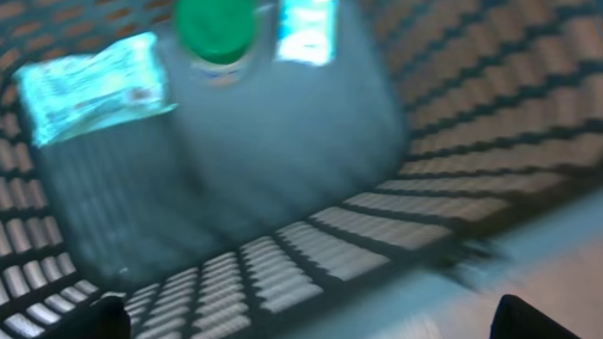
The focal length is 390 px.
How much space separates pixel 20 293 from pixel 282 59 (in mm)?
304

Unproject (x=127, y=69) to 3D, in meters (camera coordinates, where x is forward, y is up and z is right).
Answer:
(0.357, 0.093, -0.162)

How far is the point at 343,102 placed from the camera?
1.364 ft

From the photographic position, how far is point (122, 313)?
89mm

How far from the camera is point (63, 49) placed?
1.126 feet

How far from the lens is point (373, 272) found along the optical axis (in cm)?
17.6

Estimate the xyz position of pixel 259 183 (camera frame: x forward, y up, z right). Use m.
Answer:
(0.391, -0.014, -0.042)

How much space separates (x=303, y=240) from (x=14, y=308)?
20.3 centimetres

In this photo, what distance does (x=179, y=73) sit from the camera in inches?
15.32

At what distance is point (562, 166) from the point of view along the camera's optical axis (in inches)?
8.57

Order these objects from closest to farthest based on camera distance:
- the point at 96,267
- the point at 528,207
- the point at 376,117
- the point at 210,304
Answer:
the point at 528,207, the point at 210,304, the point at 96,267, the point at 376,117

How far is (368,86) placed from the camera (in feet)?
1.39

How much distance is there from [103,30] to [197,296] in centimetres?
25.4

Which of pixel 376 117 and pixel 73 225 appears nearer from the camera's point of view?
pixel 73 225

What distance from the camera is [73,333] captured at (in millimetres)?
68

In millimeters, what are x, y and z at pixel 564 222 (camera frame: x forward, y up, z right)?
(163, -22, 109)

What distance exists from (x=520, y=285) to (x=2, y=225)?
0.52m

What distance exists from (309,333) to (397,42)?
0.32 meters

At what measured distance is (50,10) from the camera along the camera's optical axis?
11.73 inches

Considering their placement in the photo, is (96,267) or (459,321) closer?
(96,267)

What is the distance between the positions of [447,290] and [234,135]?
28.2cm

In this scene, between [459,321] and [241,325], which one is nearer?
[241,325]

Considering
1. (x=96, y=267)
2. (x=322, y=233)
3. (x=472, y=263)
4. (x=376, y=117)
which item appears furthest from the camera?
(x=376, y=117)
